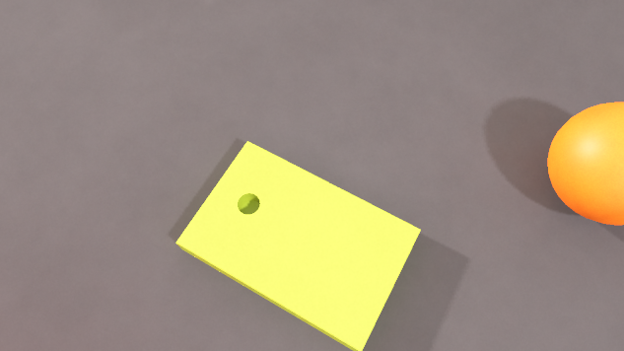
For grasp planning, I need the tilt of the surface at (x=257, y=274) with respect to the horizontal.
0°.

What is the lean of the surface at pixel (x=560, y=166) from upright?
7°.

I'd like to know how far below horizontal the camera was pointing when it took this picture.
66°.

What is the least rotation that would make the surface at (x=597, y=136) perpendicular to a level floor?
51°.

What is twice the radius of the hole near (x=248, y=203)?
13 mm.

